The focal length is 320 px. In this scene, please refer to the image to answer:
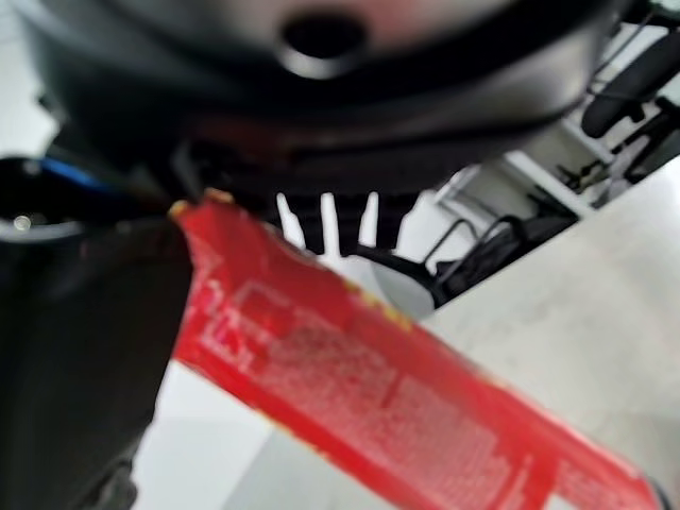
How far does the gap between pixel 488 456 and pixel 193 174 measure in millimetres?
105

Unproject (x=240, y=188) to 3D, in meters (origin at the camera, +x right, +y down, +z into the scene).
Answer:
(-0.022, -0.017, 0.073)

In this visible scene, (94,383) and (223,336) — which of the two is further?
(223,336)

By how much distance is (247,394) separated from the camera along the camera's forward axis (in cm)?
9.6

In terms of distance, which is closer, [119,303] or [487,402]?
[119,303]

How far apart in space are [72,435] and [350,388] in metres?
0.064

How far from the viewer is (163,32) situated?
0.042 meters

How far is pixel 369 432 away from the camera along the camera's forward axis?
0.094 metres

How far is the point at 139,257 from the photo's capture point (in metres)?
0.061

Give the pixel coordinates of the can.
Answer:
(405, 414)

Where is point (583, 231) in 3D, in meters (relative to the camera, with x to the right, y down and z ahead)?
(0.244, -0.034, 0.319)

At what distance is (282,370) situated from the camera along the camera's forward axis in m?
0.095

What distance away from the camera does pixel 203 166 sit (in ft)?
0.206

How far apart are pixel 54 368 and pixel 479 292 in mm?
481

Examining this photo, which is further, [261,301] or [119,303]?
[261,301]

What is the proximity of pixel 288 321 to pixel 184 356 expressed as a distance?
0.034 m

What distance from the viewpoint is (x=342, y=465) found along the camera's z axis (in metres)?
0.097

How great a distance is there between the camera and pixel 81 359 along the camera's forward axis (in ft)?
0.188
